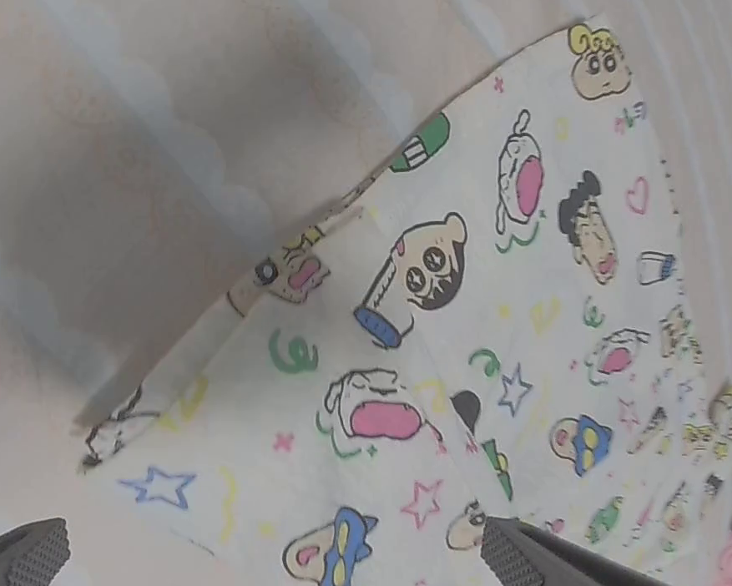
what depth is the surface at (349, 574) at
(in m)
0.177 metres
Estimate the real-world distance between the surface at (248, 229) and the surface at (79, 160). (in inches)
2.5 inches
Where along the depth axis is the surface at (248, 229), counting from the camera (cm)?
15.1 centimetres
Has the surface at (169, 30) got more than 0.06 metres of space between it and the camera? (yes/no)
Yes
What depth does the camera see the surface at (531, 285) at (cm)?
21.8 centimetres
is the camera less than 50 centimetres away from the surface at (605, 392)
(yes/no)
Yes
